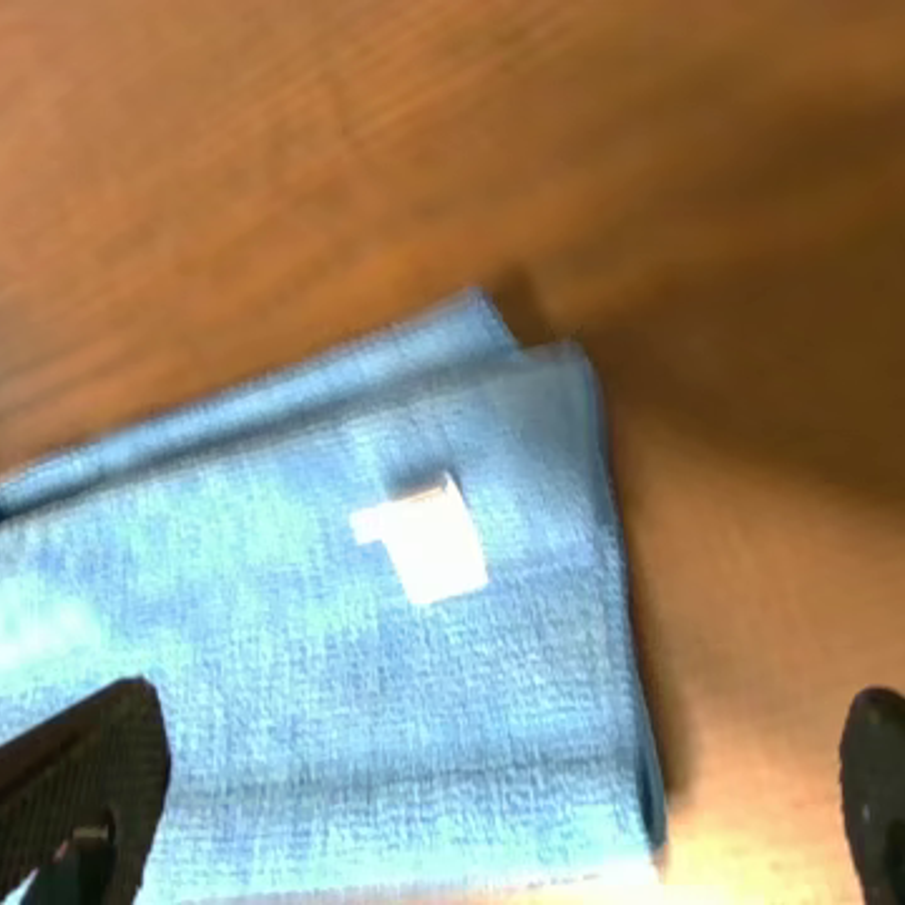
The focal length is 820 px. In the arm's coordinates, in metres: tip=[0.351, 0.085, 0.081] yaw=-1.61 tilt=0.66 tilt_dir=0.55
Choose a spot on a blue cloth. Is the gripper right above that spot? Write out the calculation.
Blue cloth: pixel (411, 740)
Going straight down, the gripper lands at: (662, 651)
Offset right in the image ≈ -0.061 m
Offset up in the image ≈ -0.024 m
Image right, in the arm's axes = (cos(yaw), sin(yaw)) = (cos(-1.61), sin(-1.61)) = (-0.039, -0.999)
Image up, in the arm's axes = (-sin(yaw), cos(yaw)) = (0.999, -0.039)
Move = offset right × image right + offset up × image up = -0.061 × (-0.039, -0.999) + (-0.024) × (0.999, -0.039) = (-0.022, 0.062) m
New position = tip + move = (0.351, 0.085) + (-0.022, 0.062) = (0.329, 0.147) m
Distance to move = √((-0.022)² + 0.062²) = 0.066 m
Lined up (within 0.02 m)? 0.066 ≥ 0.02, so no
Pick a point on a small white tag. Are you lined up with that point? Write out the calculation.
Small white tag: pixel (421, 524)
Going straight down, the gripper lands at: (662, 651)
Offset right in the image ≈ -0.053 m
Offset up in the image ≈ 0.028 m
Image right, in the arm's axes = (cos(yaw), sin(yaw)) = (cos(-1.61), sin(-1.61)) = (-0.039, -0.999)
Image up, in the arm's axes = (-sin(yaw), cos(yaw)) = (0.999, -0.039)
Move = offset right × image right + offset up × image up = -0.053 × (-0.039, -0.999) + 0.028 × (0.999, -0.039) = (0.030, 0.052) m
New position = tip + move = (0.351, 0.085) + (0.030, 0.052) = (0.381, 0.137) m
Distance to move = √(0.030² + 0.052²) = 0.060 m
Lined up (within 0.02 m)? 0.060 ≥ 0.02, so no
